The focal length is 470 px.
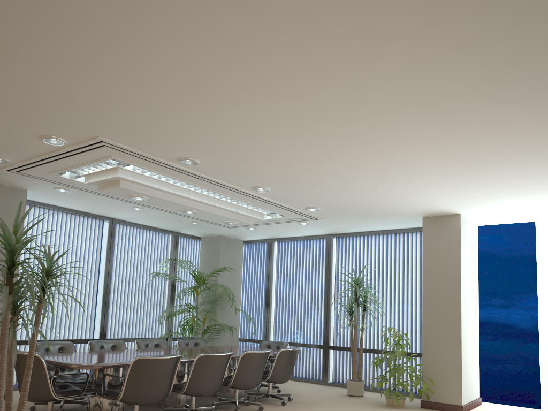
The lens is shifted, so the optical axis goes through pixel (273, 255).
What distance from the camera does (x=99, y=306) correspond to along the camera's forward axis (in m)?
8.76

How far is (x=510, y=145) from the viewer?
4.50 m

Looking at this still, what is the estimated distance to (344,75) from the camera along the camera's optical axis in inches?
130

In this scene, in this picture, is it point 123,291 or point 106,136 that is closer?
point 106,136

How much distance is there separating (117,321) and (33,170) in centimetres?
393

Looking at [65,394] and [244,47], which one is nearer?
[244,47]

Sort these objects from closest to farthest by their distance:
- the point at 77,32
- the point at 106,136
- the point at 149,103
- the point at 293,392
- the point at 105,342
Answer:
1. the point at 77,32
2. the point at 149,103
3. the point at 106,136
4. the point at 105,342
5. the point at 293,392

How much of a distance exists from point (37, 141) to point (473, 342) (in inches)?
271

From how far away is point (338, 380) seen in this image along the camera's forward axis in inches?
369

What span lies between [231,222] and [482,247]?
28.3 m

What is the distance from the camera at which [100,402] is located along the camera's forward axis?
5.72 meters

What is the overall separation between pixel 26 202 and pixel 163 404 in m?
3.98

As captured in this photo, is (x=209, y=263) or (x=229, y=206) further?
(x=209, y=263)

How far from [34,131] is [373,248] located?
6397 millimetres

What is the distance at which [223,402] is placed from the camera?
659 cm

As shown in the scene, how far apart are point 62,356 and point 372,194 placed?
14.7 ft

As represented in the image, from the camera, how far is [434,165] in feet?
16.9

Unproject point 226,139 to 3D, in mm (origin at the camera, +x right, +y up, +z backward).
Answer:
(-465, 1142, -4636)

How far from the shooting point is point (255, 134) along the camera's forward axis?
14.6ft

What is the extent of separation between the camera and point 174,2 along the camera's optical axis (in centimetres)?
261

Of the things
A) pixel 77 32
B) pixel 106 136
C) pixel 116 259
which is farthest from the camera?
pixel 116 259

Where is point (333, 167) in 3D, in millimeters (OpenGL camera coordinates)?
(677, 1004, -5357)

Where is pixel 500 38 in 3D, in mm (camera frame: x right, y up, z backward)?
(1351, 1293, -2814)
